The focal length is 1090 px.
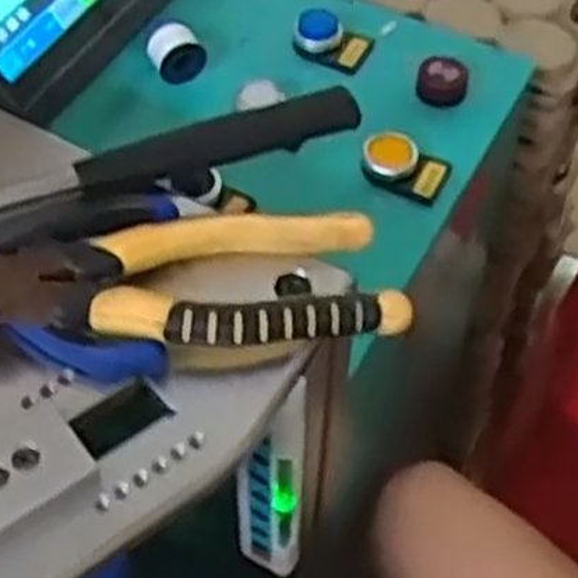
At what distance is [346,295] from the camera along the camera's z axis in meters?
0.420

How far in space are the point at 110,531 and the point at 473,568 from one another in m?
0.309

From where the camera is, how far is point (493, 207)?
79.0 centimetres

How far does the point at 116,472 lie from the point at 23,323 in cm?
6.5

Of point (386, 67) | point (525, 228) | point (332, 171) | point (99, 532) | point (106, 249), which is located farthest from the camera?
point (525, 228)

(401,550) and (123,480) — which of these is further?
(401,550)

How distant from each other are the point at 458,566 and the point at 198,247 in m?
0.294

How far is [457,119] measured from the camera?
61.4 centimetres

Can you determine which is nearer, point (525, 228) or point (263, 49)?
point (263, 49)

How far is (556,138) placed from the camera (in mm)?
705

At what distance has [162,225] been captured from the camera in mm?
432

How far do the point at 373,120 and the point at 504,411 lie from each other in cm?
81.6

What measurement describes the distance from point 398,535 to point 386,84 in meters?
0.267

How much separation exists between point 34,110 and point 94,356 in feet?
0.698

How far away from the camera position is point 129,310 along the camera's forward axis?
40.7 cm

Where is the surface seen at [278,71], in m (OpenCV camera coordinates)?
(-0.006, -0.128, 0.639)

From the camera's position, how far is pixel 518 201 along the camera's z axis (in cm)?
77.3

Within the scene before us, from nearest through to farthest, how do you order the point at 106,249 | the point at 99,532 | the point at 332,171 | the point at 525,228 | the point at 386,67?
the point at 99,532, the point at 106,249, the point at 332,171, the point at 386,67, the point at 525,228

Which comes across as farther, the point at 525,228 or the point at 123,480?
the point at 525,228

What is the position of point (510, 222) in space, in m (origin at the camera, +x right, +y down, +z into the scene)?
(0.158, -0.048, 0.796)

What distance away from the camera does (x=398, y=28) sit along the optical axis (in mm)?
659

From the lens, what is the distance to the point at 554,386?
1199 mm

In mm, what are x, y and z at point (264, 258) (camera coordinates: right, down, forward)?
(-10, -12, 445)
